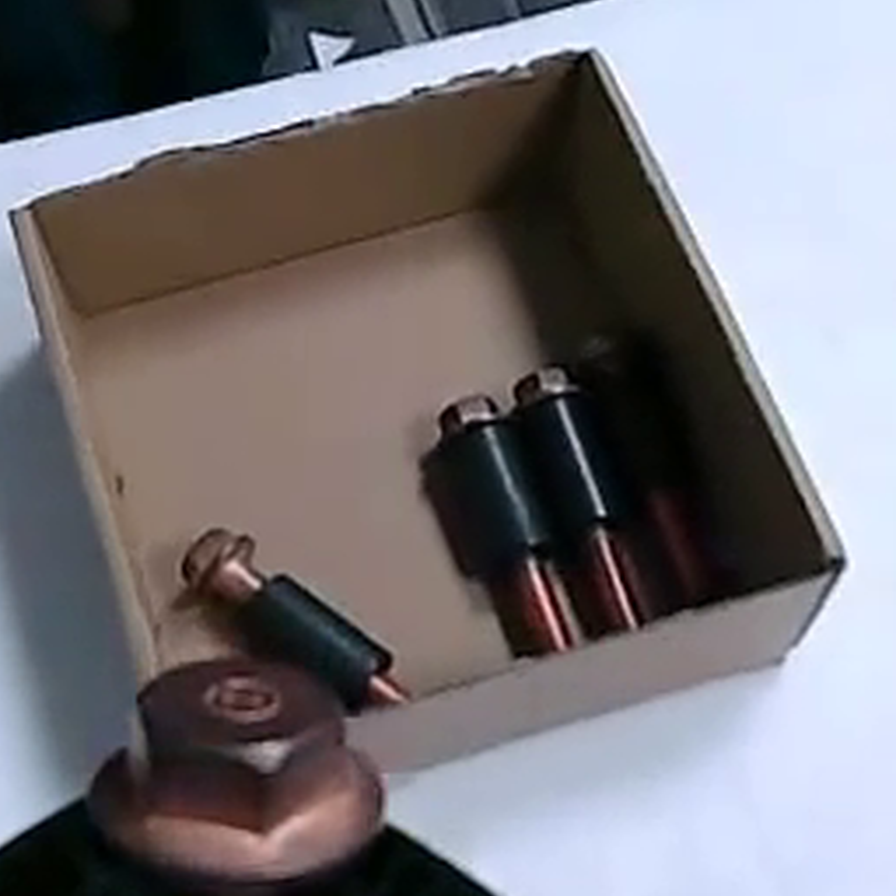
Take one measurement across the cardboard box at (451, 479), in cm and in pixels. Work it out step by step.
Actual size ≈ 16.0 cm
Edges: (348, 118), (524, 734)
Size in pixels = √((524 − 348)² + (734 − 118)²) = 641 px
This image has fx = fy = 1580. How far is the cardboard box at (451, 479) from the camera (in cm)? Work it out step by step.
Distance from the camera = focal length × actual size / size in pixels = 1580 × 16.0 / 641 = 39.4 cm
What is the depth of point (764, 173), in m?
0.439
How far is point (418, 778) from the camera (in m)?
0.374
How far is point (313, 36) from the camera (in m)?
1.381
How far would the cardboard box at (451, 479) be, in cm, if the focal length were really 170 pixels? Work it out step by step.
Distance from the camera = focal length × actual size / size in pixels = 170 × 16.0 / 641 = 4.2 cm
